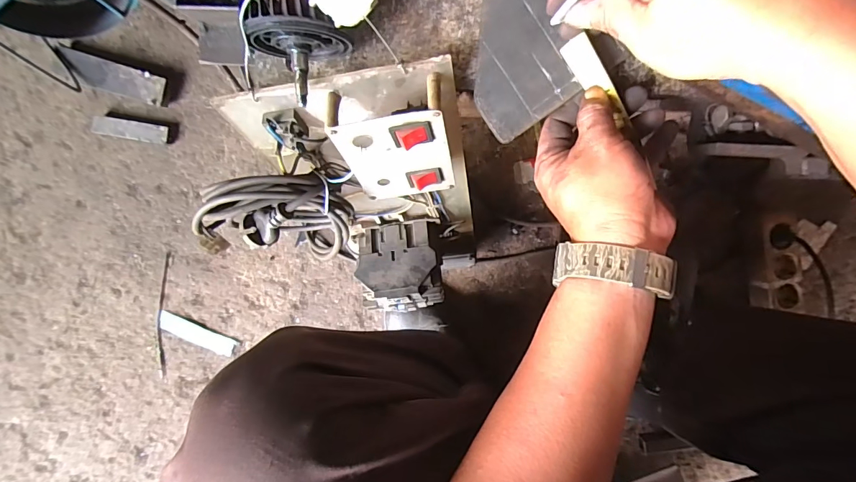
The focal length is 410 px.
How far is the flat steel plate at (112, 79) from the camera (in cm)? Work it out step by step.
Edge pixels: (58, 50), (166, 83)
Actual span ≈ 18.1 cm
Apparent span = √((166 - 58)² + (83 - 50)²) = 113 px
Distance = focal length × actual span / apparent span = 410 × 18.1 / 113 = 65.7 cm
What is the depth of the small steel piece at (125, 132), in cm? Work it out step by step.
Edge pixels: (91, 123), (168, 136)
Actual span ≈ 12.7 cm
Apparent span = √((168 - 91)² + (136 - 123)²) = 78 px
Distance = focal length × actual span / apparent span = 410 × 12.7 / 78 = 66.8 cm
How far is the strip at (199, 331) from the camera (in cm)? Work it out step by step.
Edge pixels: (159, 318), (235, 350)
Actual span ≈ 14.5 cm
Apparent span = √((235 - 159)² + (350 - 318)²) = 82 px
Distance = focal length × actual span / apparent span = 410 × 14.5 / 82 = 72.5 cm
